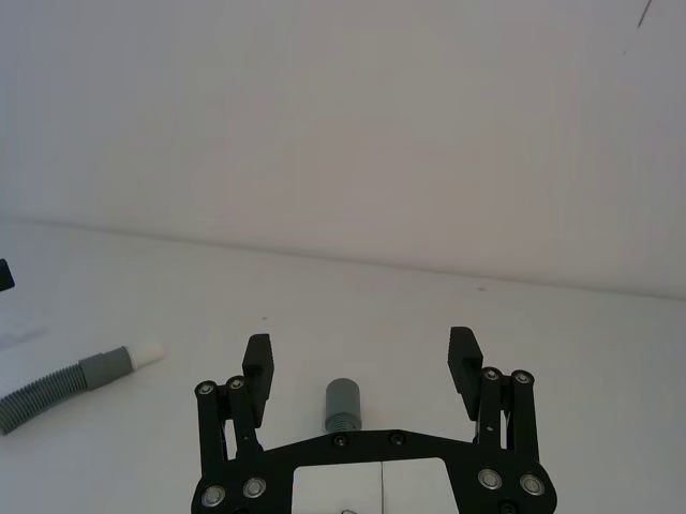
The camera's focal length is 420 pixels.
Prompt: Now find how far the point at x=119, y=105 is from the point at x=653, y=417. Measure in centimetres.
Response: The distance is about 67.2 cm.

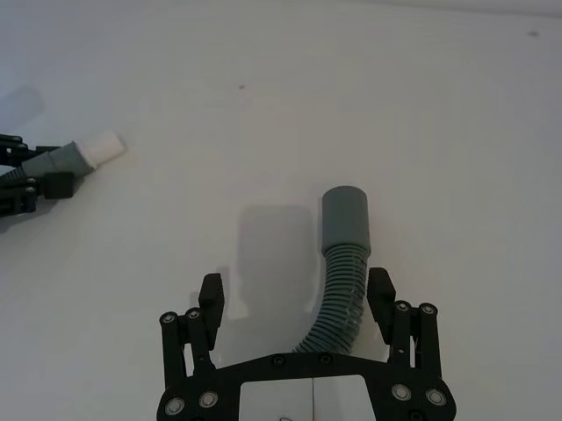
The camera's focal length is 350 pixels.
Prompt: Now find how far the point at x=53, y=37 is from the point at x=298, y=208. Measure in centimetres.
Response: The distance is about 32.8 cm.

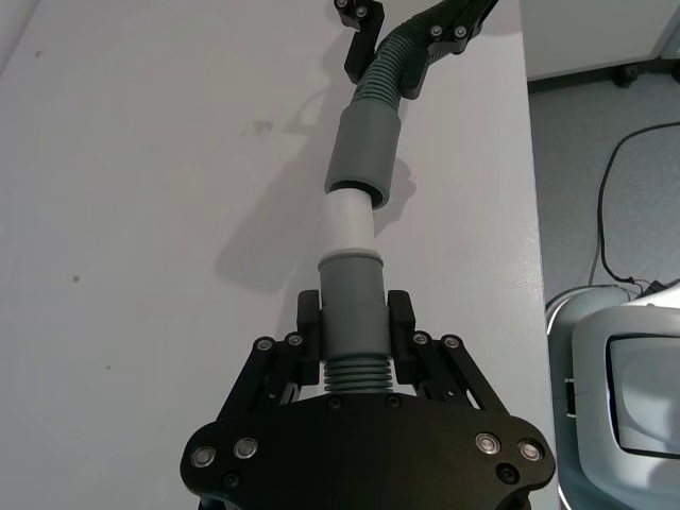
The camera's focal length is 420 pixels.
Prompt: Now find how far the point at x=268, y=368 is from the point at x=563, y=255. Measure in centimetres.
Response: The distance is about 100.6 cm.

